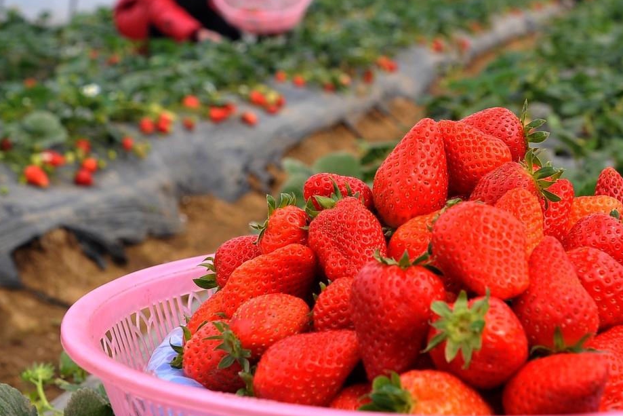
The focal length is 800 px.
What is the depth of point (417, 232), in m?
0.421
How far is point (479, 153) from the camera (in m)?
0.477
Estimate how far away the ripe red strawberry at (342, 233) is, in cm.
42.5
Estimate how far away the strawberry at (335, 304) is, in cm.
39.7
